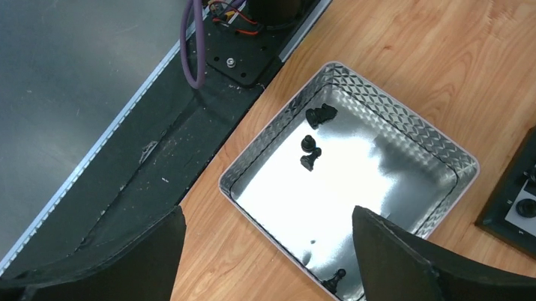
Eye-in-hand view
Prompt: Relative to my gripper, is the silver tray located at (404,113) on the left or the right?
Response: Pretty sure it's right.

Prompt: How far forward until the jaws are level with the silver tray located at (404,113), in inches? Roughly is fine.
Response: 6 in ahead.

